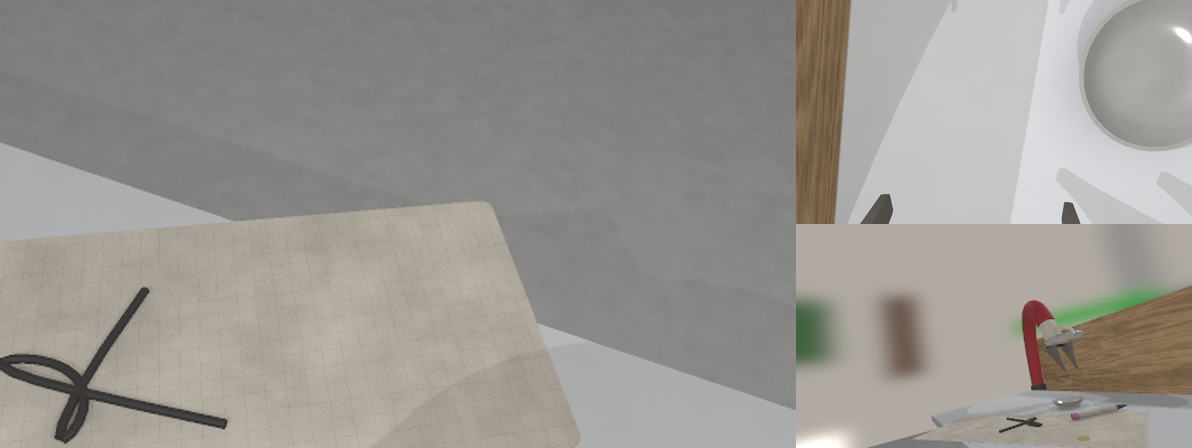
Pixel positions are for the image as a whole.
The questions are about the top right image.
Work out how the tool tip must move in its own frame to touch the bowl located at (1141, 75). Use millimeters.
101 to the right, 11 up and 112 forward
